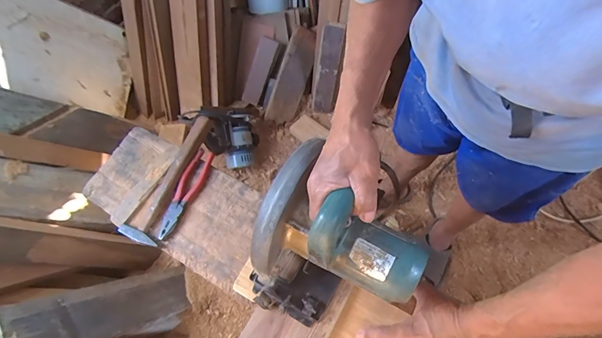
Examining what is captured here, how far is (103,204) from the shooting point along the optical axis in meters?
0.677

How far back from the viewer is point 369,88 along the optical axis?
40.6 cm

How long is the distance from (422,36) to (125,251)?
0.995m

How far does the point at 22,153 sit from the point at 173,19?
0.663 m

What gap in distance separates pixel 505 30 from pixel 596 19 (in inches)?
2.96

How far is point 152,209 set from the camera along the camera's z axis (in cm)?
64.3

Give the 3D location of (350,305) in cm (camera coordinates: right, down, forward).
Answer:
(7.6, 21.0, 52.0)

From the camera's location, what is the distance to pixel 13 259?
2.654 ft

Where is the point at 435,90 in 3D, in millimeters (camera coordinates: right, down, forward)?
(244, -143, 617)

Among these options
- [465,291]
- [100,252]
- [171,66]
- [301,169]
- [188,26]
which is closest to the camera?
[301,169]

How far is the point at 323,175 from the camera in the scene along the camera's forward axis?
15.10 inches

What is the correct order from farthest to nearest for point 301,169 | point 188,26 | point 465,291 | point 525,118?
1. point 188,26
2. point 465,291
3. point 525,118
4. point 301,169

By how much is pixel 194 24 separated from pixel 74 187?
683 millimetres

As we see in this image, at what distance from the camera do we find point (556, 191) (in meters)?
0.641

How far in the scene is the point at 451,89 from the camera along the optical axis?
1.869ft

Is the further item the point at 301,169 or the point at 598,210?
the point at 598,210

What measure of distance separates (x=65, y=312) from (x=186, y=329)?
352 millimetres

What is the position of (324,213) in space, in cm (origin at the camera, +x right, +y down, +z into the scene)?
(2.6, 4.8, 37.0)

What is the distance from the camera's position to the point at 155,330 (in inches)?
36.58

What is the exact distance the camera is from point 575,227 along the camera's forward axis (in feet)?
3.705

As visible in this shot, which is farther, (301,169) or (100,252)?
(100,252)

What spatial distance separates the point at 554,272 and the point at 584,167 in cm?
27.1
